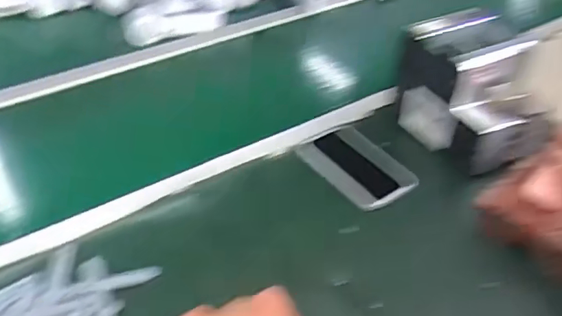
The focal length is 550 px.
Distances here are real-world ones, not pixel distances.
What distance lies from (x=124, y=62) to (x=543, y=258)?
2.436 feet

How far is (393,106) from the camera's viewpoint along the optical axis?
0.807m

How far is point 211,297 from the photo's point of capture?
1.835 ft

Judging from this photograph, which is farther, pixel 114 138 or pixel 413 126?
pixel 114 138

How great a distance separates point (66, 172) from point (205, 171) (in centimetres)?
44.7

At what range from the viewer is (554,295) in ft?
1.885

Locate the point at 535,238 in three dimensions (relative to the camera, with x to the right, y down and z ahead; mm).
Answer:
(278, 87, 598)

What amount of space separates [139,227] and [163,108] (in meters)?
0.542

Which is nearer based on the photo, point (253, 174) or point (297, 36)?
point (253, 174)

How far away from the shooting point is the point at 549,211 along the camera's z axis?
58.3 centimetres

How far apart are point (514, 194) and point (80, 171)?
795mm

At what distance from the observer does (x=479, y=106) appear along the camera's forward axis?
70.4cm

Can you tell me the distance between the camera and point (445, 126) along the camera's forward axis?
0.738 meters

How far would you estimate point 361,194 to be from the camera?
70.2cm

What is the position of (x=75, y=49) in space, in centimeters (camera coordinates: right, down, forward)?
(-44.3, -23.5, 118.2)

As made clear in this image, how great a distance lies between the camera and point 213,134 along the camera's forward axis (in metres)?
1.211

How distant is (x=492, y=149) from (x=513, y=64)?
0.408ft

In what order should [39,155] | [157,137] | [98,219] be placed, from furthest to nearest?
[157,137] → [39,155] → [98,219]

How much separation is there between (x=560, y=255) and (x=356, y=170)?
26.7 cm

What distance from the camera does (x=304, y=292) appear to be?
22.14 inches

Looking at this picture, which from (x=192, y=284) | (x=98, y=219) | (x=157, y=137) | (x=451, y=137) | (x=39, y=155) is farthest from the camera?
(x=157, y=137)

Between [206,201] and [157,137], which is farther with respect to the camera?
[157,137]

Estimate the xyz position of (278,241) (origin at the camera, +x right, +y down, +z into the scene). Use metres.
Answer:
(-0.003, 0.100, 0.657)
